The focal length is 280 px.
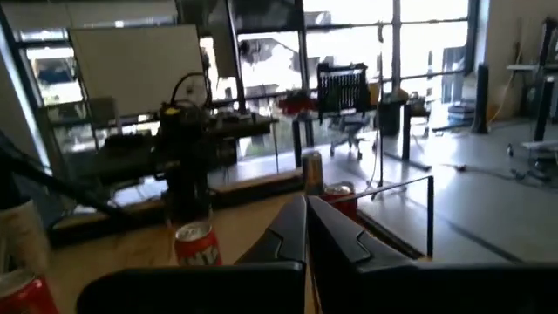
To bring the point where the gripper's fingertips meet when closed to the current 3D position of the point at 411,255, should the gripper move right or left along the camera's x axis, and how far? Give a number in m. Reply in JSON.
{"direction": "right", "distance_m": 0.212}

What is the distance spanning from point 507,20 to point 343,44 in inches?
104.15

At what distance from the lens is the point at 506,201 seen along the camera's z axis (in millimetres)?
2305

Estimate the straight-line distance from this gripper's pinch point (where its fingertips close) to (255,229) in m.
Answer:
0.572

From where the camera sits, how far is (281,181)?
0.884m

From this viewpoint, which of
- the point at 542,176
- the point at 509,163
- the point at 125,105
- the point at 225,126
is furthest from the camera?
the point at 509,163

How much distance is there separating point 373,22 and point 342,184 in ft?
13.137

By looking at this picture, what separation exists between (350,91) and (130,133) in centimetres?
191.4

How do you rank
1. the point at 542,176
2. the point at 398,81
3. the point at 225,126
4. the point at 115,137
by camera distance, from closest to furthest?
the point at 225,126
the point at 115,137
the point at 542,176
the point at 398,81

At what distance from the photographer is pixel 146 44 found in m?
2.130

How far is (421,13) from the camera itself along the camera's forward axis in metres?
4.111

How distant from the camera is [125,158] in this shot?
3.753ft

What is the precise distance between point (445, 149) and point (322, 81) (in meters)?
2.219

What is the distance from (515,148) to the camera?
10.939ft

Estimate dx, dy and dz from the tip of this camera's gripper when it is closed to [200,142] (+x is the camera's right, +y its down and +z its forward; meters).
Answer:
(-0.183, -0.050, 0.478)

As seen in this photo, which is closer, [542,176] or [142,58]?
[142,58]

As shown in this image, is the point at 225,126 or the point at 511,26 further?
the point at 511,26

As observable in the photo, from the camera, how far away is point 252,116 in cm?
126.7

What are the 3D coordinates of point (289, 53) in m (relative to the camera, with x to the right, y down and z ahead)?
(0.070, -1.321, 3.590)

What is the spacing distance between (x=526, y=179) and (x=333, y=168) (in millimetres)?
1872

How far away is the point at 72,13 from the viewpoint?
8.839 ft

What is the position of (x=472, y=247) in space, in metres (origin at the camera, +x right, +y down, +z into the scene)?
(1.215, 0.579, 1.817)

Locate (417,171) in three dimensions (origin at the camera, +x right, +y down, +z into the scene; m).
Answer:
(1.466, 0.150, 3.118)

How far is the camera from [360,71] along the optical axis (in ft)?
8.344

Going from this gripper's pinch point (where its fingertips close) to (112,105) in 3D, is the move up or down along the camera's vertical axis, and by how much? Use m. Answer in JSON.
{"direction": "up", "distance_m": 0.389}

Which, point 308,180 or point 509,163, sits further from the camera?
point 509,163

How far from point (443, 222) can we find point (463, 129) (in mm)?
2922
